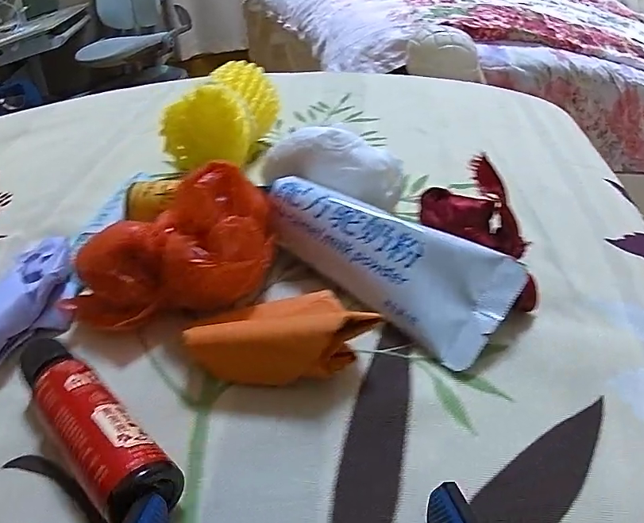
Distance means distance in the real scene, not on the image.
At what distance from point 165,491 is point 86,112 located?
14.73 inches

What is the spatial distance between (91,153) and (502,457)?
0.984ft

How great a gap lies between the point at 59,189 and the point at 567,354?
10.89 inches

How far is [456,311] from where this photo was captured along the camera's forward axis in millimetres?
156

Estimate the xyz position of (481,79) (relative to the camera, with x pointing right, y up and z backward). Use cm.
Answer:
(20.8, 24.9, -59.4)

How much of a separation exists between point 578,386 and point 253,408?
0.109 metres

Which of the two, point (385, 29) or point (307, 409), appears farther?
point (385, 29)

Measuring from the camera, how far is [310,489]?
4.69 inches

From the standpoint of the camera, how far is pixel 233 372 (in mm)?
141

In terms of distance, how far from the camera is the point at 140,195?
19.9cm

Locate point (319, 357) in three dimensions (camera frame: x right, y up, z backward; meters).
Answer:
(-0.001, -0.027, -0.134)

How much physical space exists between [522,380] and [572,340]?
3.3 centimetres

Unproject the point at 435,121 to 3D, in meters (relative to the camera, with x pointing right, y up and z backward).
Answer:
(0.075, 0.096, -0.314)

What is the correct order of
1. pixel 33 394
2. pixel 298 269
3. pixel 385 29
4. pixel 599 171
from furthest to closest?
1. pixel 385 29
2. pixel 599 171
3. pixel 298 269
4. pixel 33 394

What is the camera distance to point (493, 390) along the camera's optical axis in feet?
0.477

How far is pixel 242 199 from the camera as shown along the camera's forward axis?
0.160 meters

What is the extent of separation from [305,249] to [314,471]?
0.082m

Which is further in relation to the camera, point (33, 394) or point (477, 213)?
point (477, 213)

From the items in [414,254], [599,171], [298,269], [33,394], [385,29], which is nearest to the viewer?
[33,394]

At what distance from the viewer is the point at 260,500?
0.116 m

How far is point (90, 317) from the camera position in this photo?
16.0cm

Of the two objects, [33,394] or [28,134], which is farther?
[28,134]

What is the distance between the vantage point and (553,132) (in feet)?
1.056
